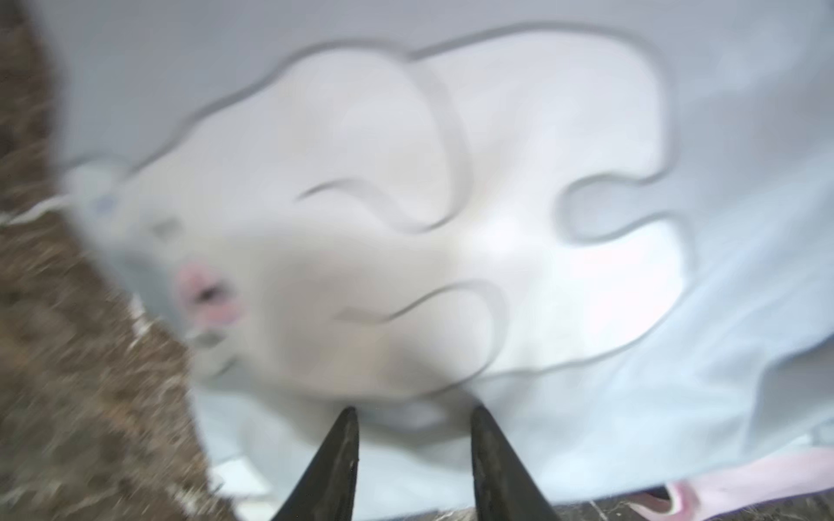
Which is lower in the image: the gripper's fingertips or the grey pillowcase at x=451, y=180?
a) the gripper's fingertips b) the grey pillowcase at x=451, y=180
a
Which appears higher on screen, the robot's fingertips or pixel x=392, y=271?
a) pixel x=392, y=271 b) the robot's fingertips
a
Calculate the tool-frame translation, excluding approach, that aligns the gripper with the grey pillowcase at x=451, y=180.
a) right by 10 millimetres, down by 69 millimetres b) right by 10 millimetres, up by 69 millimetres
b
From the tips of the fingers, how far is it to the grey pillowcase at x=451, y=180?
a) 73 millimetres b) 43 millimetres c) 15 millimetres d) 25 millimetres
a
